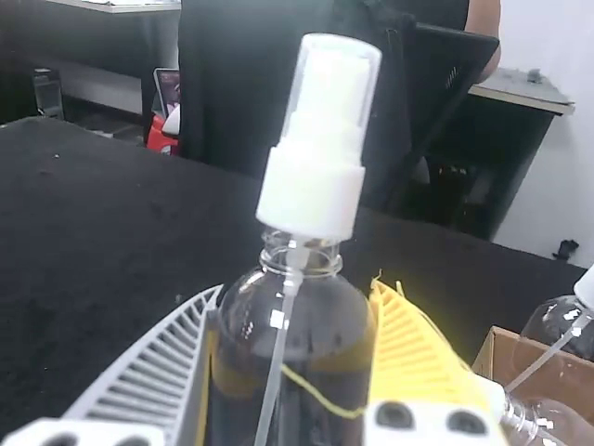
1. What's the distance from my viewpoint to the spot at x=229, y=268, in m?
0.373 m.
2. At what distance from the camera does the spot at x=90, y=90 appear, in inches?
87.0 in.
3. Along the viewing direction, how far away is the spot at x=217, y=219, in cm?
43.4 cm.
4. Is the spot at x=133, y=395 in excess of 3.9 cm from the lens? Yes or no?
Yes.
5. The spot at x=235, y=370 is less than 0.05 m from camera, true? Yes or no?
No.
